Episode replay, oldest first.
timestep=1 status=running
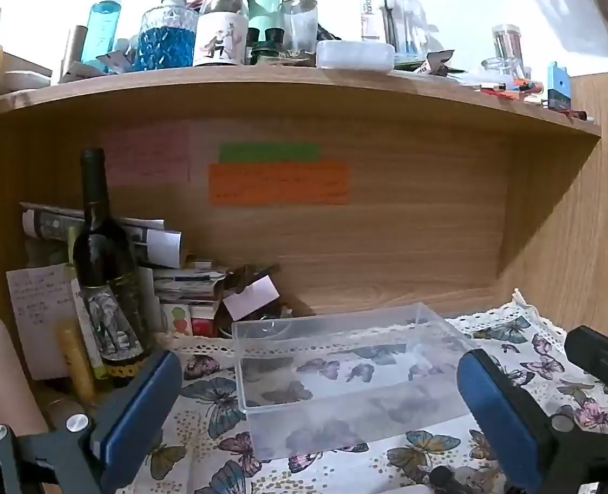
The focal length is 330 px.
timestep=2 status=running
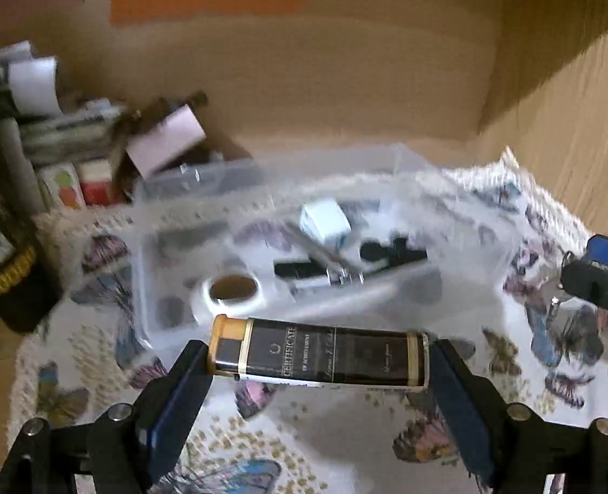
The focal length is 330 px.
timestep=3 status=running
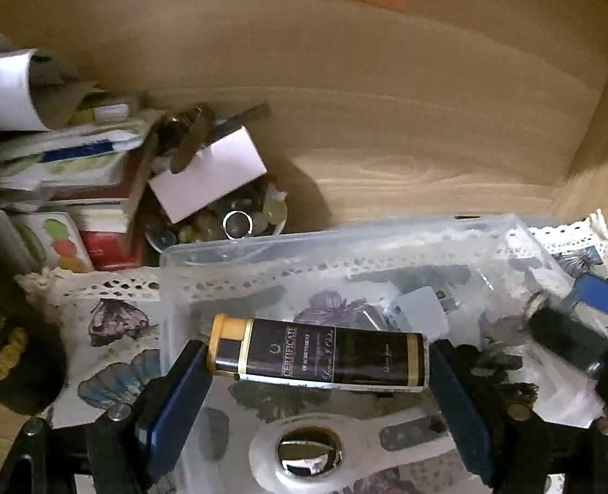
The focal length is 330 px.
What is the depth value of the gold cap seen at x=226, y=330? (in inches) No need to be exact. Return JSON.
{"answer_in": 4}

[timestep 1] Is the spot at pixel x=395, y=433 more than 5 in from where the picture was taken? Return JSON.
{"answer": true}

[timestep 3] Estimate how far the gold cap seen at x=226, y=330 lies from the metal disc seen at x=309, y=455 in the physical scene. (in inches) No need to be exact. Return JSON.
{"answer_in": 3}

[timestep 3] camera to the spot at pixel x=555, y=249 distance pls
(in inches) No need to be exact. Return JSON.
{"answer_in": 12}

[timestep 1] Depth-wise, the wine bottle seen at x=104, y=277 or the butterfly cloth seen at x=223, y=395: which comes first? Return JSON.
{"answer": "wine bottle"}

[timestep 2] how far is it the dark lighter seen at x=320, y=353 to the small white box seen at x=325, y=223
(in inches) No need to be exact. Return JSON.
{"answer_in": 7}

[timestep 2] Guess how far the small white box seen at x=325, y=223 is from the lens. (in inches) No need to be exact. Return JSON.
{"answer_in": 11}

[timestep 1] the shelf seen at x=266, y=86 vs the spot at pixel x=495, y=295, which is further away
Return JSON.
{"answer": "spot at pixel x=495, y=295"}

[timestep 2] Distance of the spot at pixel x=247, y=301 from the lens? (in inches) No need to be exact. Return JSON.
{"answer_in": 8}

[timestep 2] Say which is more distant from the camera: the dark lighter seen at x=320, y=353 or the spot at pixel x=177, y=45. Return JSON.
{"answer": "spot at pixel x=177, y=45"}

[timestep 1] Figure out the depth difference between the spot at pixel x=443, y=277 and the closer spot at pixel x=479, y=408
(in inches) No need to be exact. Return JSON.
{"answer_in": 19}

